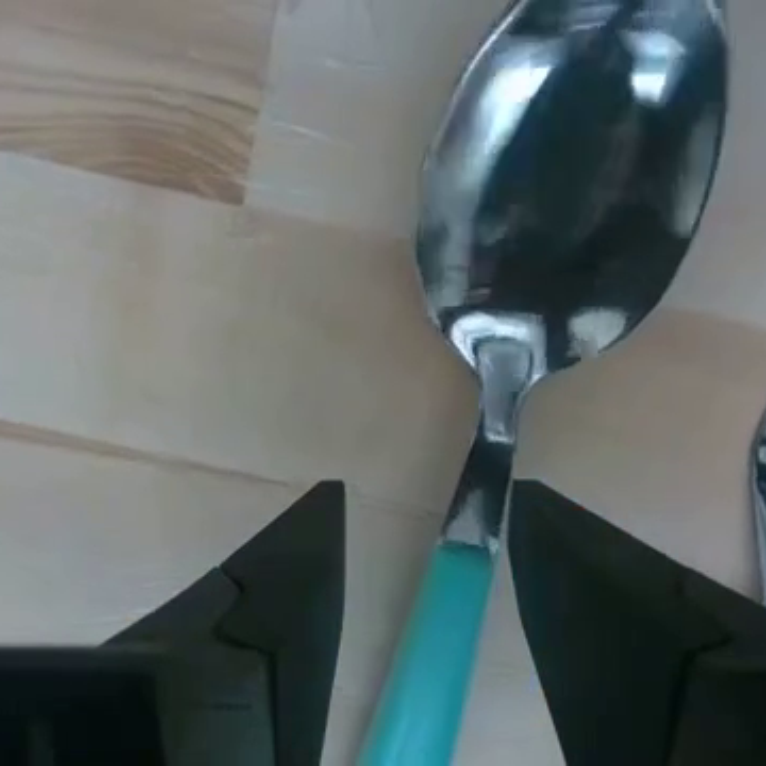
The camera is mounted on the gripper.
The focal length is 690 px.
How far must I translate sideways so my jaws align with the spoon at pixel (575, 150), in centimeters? Right by 1.7 cm.
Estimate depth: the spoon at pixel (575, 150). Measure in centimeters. About 9.0 cm.
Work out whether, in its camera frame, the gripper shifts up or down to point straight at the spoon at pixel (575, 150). Up.
